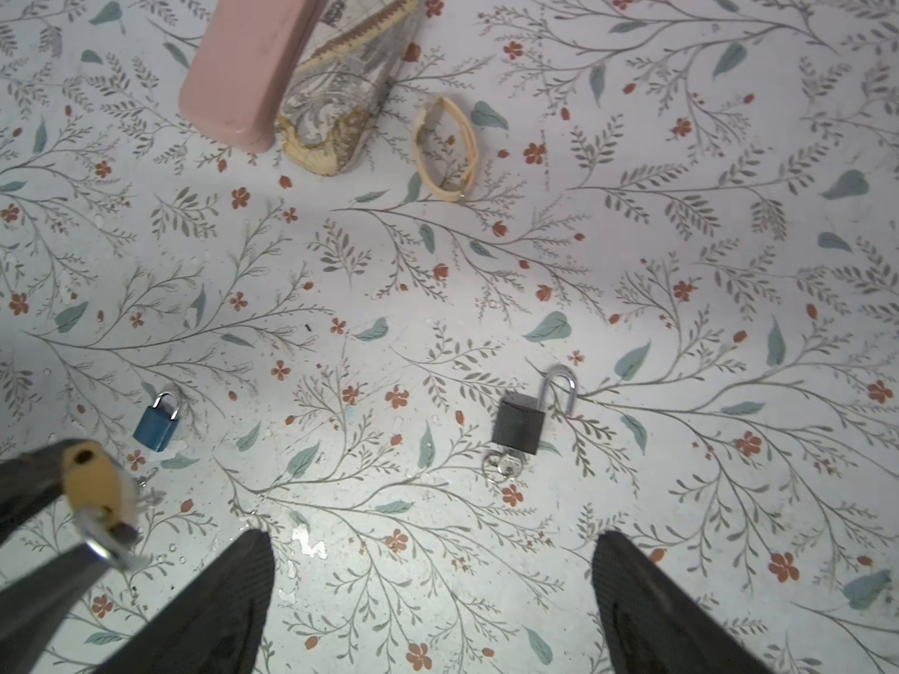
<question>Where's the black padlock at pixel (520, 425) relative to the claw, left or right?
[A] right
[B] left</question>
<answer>[A] right</answer>
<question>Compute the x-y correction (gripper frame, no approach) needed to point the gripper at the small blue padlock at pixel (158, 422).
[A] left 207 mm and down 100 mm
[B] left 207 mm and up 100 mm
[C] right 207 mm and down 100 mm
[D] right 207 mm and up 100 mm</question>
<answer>[A] left 207 mm and down 100 mm</answer>
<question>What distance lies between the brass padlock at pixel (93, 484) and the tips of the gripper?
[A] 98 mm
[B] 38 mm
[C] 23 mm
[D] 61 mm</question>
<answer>[A] 98 mm</answer>
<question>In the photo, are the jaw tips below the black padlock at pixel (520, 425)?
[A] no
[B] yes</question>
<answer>[B] yes</answer>
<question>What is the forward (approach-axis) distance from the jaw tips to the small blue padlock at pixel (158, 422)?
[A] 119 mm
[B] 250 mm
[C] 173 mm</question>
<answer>[C] 173 mm</answer>
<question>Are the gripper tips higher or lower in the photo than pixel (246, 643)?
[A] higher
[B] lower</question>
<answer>[A] higher</answer>
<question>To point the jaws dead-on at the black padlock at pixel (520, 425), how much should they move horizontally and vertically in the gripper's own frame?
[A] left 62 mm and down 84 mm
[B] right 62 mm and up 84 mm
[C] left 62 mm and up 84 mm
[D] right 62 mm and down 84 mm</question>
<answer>[D] right 62 mm and down 84 mm</answer>
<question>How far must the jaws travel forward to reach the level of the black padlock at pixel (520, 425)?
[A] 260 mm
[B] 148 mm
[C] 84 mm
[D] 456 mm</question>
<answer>[B] 148 mm</answer>
